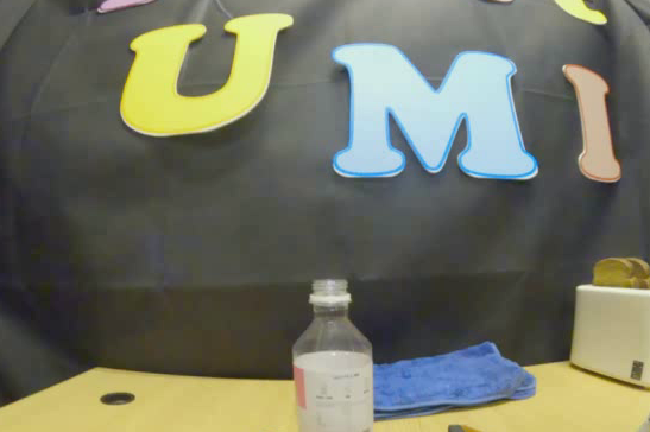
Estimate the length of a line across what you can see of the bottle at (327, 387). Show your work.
True size ≈ 5.8 cm
Edge pixels: (295, 388), (373, 387)
Size in the image = √((373 − 295)² + (388 − 387)²) = 78 px
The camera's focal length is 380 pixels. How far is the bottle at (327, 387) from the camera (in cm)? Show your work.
Depth = focal length × true size ÷ size in the image = 380 × 5.8 ÷ 78 = 28.3 cm
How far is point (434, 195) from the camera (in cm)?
63.0
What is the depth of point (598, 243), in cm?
66.4
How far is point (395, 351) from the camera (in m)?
0.644
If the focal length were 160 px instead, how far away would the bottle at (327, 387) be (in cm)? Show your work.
Depth = focal length × true size ÷ size in the image = 160 × 5.8 ÷ 78 = 11.9 cm
